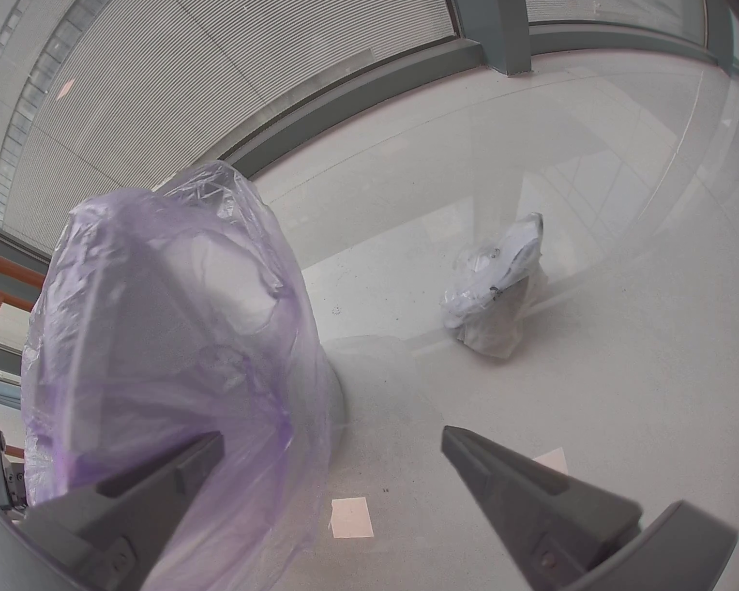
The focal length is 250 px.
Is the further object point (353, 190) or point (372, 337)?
point (353, 190)

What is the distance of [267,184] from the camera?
18.69 inches

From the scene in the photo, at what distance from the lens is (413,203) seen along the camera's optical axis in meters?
0.327

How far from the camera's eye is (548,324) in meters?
0.218

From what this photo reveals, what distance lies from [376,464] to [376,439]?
2.5cm

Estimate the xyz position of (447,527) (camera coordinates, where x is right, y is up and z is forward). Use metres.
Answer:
(0.079, -0.208, 0.174)

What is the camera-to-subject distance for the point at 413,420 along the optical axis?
0.227 m

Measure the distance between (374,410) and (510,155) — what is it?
1.210ft

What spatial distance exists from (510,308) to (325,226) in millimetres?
275

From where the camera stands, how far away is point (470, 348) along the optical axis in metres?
0.237

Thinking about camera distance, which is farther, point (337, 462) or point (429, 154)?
point (429, 154)

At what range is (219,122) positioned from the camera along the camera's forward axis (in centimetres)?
45.5

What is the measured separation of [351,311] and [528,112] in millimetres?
428

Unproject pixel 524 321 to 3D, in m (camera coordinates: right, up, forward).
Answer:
(0.151, -0.023, 0.227)

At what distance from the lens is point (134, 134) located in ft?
1.234

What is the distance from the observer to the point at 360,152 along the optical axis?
0.410 meters

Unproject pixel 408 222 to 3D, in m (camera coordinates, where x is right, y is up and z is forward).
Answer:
(0.051, 0.092, 0.317)

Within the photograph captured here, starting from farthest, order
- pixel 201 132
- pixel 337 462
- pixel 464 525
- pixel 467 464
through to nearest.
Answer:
pixel 201 132 > pixel 337 462 > pixel 464 525 > pixel 467 464

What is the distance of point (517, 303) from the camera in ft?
0.582

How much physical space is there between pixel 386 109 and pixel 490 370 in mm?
495

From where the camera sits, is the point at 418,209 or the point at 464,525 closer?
the point at 464,525

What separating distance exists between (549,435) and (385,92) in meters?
0.605

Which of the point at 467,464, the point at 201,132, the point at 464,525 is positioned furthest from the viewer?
the point at 201,132
